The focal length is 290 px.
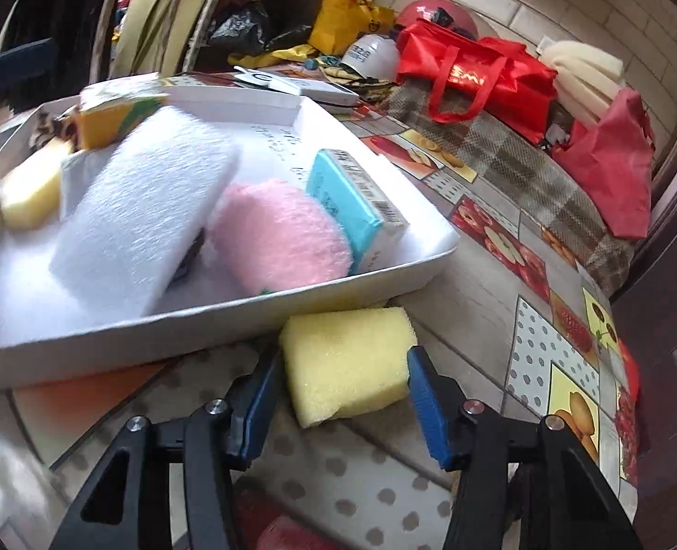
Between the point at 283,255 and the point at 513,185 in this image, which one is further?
the point at 513,185

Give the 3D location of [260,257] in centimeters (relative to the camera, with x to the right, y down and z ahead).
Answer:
(-3.2, -0.7, 11.5)

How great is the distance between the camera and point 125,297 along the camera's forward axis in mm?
80

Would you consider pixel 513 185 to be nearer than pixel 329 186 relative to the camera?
No

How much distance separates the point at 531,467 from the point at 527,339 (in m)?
0.193

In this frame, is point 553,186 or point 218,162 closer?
point 218,162

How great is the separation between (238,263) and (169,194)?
43 mm

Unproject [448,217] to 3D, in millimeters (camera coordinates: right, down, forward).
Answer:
(120, -63, 296)

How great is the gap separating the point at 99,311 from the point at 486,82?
2.237 ft

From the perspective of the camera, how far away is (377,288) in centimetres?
14.3

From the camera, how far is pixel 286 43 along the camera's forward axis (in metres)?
0.703

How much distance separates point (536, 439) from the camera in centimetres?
5.9

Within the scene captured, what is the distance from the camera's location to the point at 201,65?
0.787 m

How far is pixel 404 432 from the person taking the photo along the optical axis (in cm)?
12.3

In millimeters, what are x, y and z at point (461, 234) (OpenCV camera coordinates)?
(130, -43, 282)

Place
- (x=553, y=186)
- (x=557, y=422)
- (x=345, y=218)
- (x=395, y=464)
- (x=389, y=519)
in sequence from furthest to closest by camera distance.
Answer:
1. (x=553, y=186)
2. (x=345, y=218)
3. (x=395, y=464)
4. (x=389, y=519)
5. (x=557, y=422)

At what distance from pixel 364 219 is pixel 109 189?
4.63 inches

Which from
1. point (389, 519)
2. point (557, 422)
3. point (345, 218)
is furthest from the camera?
point (345, 218)

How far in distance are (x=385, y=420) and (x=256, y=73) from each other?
0.532 m

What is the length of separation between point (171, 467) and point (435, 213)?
0.194 meters

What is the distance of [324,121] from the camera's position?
256mm

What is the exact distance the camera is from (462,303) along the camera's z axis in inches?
8.15

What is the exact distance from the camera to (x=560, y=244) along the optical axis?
0.438 m
